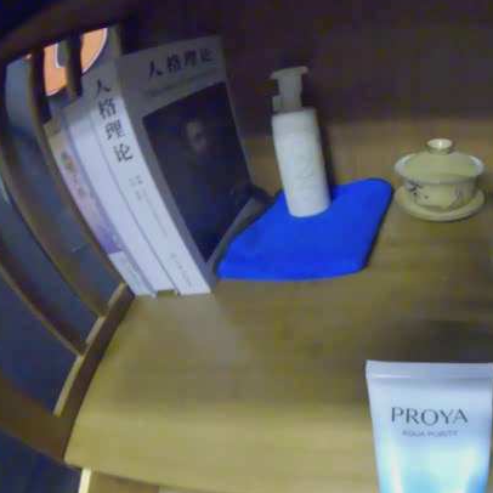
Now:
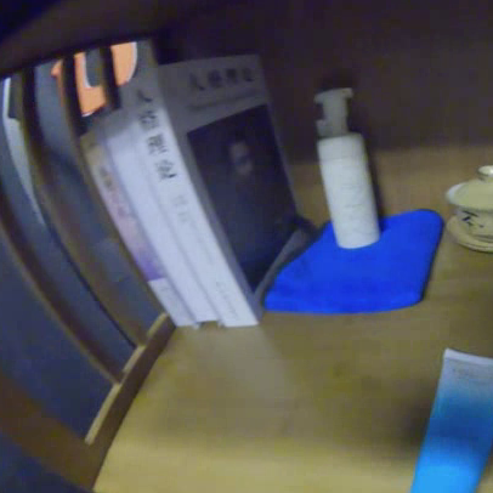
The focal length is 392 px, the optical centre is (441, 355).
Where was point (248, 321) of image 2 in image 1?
[201, 289]
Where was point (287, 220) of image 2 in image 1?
[241, 189]
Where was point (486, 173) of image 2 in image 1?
[434, 146]
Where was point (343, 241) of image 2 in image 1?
[293, 210]
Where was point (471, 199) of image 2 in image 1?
[418, 171]
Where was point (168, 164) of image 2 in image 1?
[125, 147]
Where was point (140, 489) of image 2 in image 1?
[106, 456]
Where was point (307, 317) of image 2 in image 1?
[257, 284]
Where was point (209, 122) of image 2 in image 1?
[165, 104]
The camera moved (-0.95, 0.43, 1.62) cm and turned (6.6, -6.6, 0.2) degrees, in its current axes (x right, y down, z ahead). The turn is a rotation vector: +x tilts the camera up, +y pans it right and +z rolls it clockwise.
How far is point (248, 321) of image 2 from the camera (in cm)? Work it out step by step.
Same point in image 1: (201, 289)
Lens distortion: too large to triangulate
Estimated depth ~ 30.0 cm
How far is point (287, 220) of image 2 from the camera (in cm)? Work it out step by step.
Same point in image 1: (241, 189)
Lens distortion: too large to triangulate
Estimated depth ~ 35.6 cm
